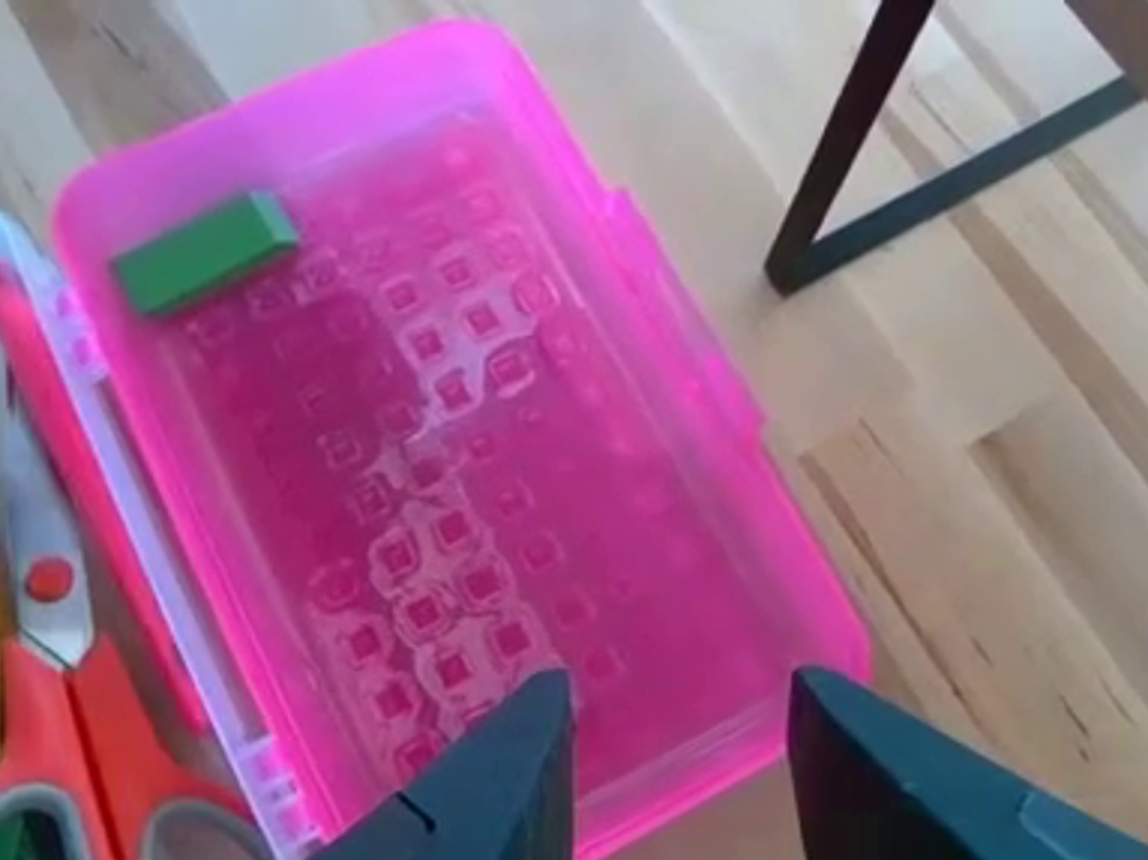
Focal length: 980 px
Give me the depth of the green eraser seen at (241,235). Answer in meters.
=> 0.275
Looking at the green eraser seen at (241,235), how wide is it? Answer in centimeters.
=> 2.2
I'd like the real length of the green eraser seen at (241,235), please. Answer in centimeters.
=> 4.8
